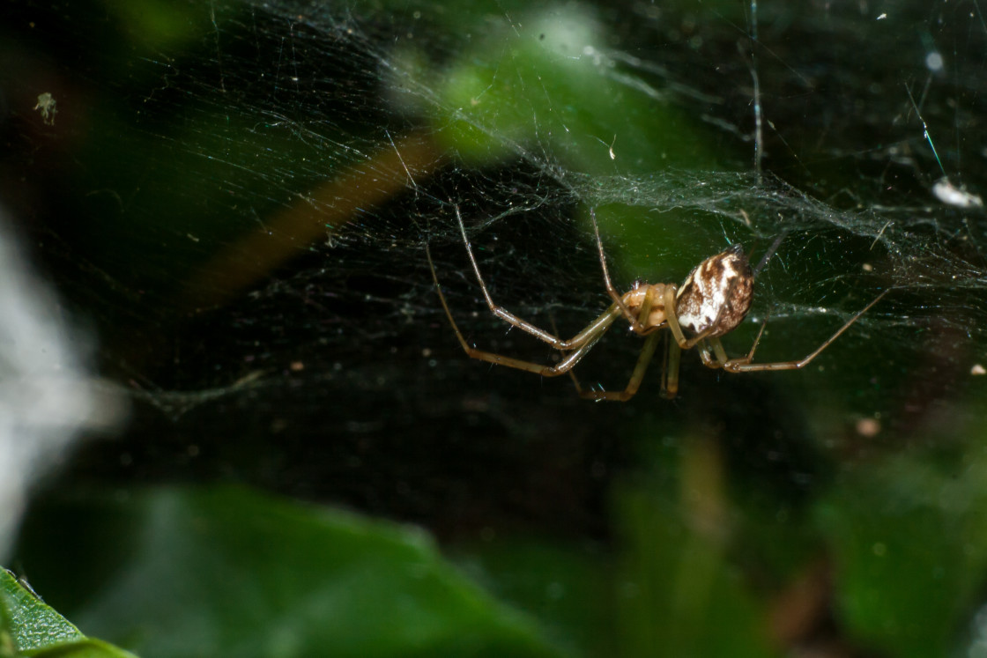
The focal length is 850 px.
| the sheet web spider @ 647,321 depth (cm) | 4 |
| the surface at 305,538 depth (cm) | 4 |
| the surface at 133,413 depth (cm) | 5 |
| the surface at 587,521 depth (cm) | 5 |
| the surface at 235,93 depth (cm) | 3 |
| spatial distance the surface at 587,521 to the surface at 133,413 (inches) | 1 |
